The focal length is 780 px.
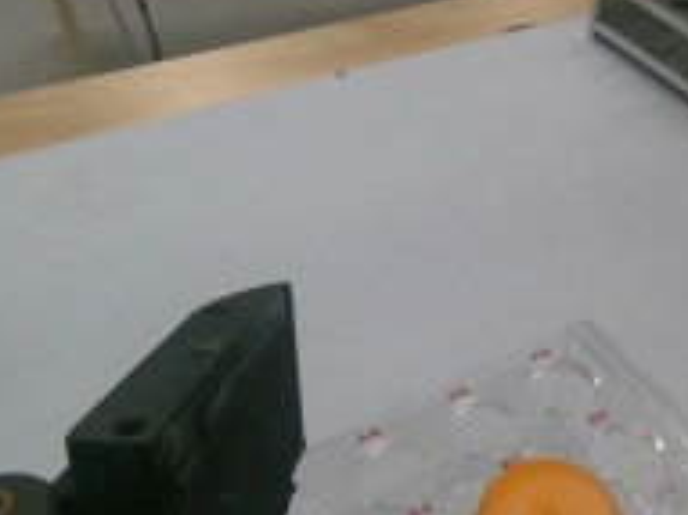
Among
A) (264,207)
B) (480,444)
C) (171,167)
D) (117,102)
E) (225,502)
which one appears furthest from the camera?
(117,102)

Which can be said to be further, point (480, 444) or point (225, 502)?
point (480, 444)

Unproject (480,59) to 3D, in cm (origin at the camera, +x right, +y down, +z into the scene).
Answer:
(8.2, -11.7, 46.5)

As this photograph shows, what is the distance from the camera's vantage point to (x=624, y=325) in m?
0.293

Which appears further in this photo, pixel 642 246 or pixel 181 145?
pixel 181 145

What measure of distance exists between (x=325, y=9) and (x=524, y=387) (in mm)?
2095

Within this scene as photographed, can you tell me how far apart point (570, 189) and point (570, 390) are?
0.197 metres

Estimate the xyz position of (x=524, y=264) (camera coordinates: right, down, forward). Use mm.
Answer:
(77, 3, 325)

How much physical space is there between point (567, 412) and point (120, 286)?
0.688ft

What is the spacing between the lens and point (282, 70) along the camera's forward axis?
50.6 cm

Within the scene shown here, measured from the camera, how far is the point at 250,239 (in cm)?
35.1

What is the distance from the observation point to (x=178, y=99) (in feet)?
1.596

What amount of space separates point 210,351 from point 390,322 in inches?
8.93

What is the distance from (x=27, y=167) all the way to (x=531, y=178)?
0.237m

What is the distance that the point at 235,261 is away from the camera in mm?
341

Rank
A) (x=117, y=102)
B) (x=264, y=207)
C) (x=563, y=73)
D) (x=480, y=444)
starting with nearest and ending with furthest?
(x=480, y=444) < (x=264, y=207) < (x=563, y=73) < (x=117, y=102)

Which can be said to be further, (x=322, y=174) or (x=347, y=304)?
(x=322, y=174)

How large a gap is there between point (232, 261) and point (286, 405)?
25.2 centimetres

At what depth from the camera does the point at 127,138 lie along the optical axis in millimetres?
418

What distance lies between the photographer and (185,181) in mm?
386

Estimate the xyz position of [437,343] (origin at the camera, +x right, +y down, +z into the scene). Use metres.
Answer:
(0.036, 0.033, 0.295)

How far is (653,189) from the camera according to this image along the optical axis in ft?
1.178

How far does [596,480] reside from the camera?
10.6cm
